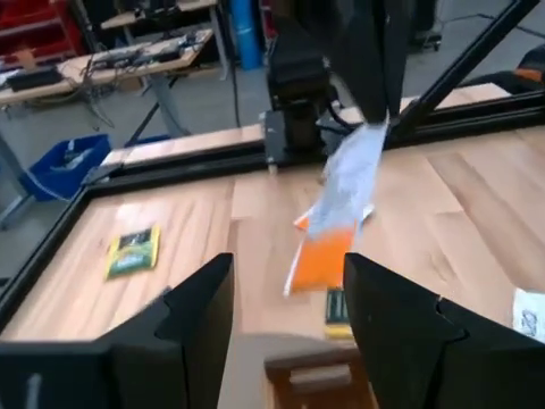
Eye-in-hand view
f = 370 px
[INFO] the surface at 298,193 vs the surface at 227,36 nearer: The surface at 298,193
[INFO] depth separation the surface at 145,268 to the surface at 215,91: 3.02 m
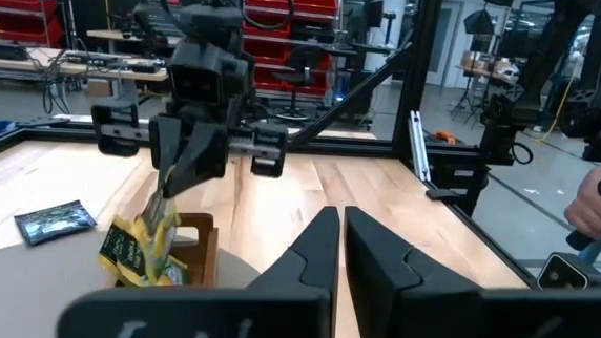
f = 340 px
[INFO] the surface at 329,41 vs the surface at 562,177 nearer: The surface at 562,177
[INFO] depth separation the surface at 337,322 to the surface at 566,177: 2.89 m
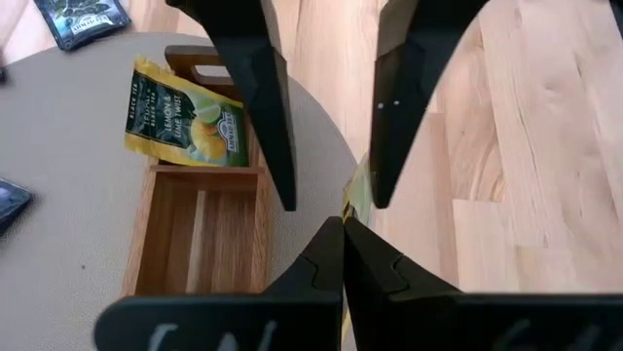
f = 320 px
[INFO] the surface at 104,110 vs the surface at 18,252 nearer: The surface at 18,252
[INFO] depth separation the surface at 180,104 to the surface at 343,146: 0.05 m
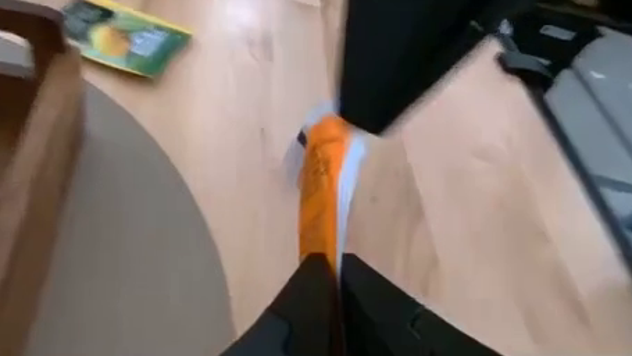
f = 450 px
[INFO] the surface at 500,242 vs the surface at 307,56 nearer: The surface at 500,242
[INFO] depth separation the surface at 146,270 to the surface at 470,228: 0.09 m
